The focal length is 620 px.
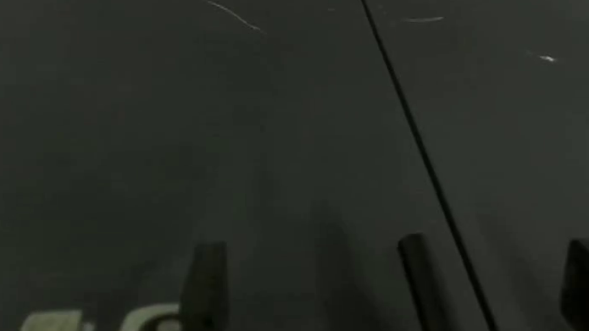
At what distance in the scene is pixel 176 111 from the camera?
31.3 cm

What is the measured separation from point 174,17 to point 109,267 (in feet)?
0.69

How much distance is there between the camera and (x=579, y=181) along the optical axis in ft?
1.12

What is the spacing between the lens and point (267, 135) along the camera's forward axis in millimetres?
313

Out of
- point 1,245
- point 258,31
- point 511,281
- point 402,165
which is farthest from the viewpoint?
point 258,31

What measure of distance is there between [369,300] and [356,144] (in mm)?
106

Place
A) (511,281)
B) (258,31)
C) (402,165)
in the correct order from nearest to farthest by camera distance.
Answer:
(511,281) → (402,165) → (258,31)

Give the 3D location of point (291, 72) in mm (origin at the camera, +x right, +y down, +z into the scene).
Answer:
(-2, -54, 369)

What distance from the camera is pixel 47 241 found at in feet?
0.75

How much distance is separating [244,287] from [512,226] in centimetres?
14.0

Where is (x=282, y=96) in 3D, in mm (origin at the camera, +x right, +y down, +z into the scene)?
(-7, -38, 346)

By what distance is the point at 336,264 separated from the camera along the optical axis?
0.25 m

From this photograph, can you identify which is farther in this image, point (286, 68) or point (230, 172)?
point (286, 68)

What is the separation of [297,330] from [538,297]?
109mm

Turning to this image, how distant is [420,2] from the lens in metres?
0.50

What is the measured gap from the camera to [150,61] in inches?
13.55

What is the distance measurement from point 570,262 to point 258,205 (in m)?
0.14

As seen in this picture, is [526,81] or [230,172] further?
[526,81]

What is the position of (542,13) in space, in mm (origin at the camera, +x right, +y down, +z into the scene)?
(211, -129, 540)

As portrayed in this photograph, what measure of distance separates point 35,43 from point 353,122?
6.88 inches

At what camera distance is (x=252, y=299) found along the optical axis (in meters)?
0.23

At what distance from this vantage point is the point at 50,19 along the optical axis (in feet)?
1.16

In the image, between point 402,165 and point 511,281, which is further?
point 402,165
